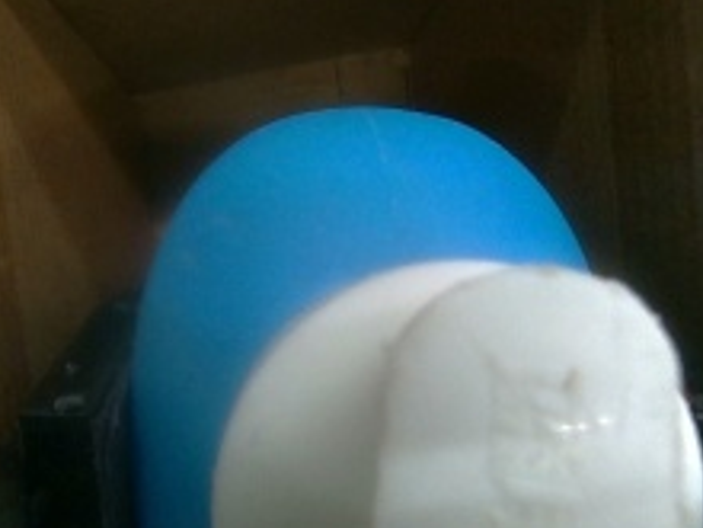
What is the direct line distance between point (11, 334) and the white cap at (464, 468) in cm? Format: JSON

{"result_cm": 5.0}

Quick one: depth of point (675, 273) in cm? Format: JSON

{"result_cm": 9.2}

